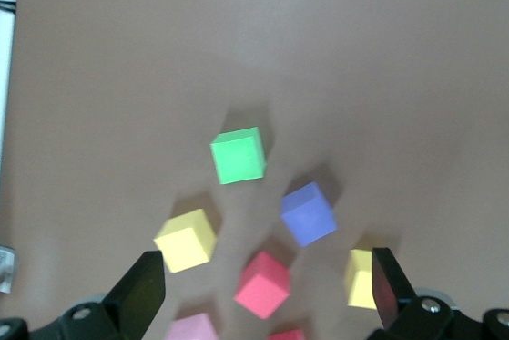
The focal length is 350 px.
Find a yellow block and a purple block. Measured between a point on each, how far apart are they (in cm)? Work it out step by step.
Yellow block: at (185, 240), depth ≈ 51.5 cm
Purple block: at (306, 211), depth ≈ 50.6 cm
Difference in the image plane ≈ 18.2 cm
Depth difference = 51.5 − 50.6 = 0.9 cm
Total distance = √(difference in the image plane² + depth difference²) = √(18.2² + 0.9²) = 18.2 cm
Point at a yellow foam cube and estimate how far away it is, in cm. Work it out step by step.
Location: (359, 269)
Opposite edges: (356, 249), (361, 306)
Apparent size = √((361 − 356)² + (306 − 249)²) = 57 px
True size ≈ 8.5 cm
Depth = focal length × true size / apparent size = 350 × 8.5 / 57 = 52.2 cm
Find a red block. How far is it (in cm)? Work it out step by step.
Location: (264, 283)
Opposite edges: (246, 308), (280, 263)
Apparent size = √((280 − 246)² + (308 − 263)²) = 56 px
True size ≈ 8.5 cm
Depth = focal length × true size / apparent size = 350 × 8.5 / 56 = 53.1 cm
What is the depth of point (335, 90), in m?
0.526
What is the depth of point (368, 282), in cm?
53.0
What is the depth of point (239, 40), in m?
0.509
